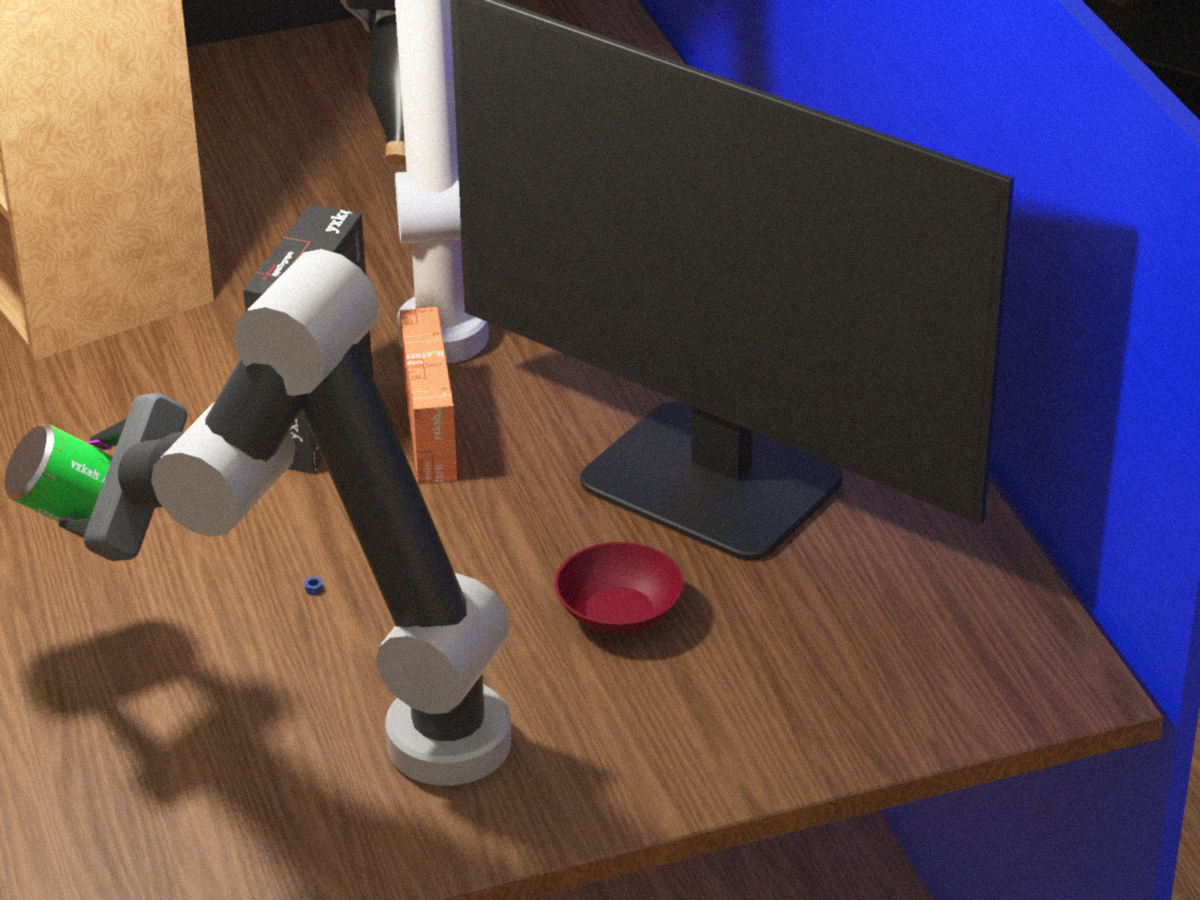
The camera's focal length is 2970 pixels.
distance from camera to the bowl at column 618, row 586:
2.79 m
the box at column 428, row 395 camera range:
2.89 m
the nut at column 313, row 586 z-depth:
2.79 m
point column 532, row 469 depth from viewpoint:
2.95 m
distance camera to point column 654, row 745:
2.63 m
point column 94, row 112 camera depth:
2.98 m
